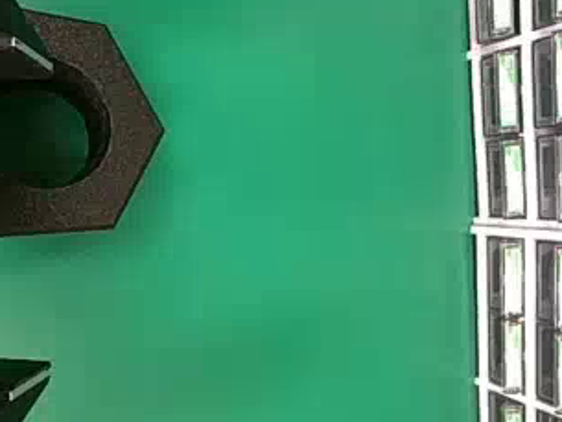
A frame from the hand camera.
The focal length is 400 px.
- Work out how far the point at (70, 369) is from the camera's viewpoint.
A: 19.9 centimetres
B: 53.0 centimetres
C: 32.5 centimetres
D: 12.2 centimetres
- A
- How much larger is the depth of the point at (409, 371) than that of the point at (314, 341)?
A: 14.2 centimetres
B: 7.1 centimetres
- B
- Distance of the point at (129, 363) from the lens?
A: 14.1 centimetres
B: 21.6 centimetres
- B
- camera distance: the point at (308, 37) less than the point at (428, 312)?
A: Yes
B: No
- A
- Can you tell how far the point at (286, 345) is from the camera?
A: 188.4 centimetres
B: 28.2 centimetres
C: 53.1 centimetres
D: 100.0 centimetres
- B
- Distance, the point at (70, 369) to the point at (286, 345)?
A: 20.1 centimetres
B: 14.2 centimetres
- B
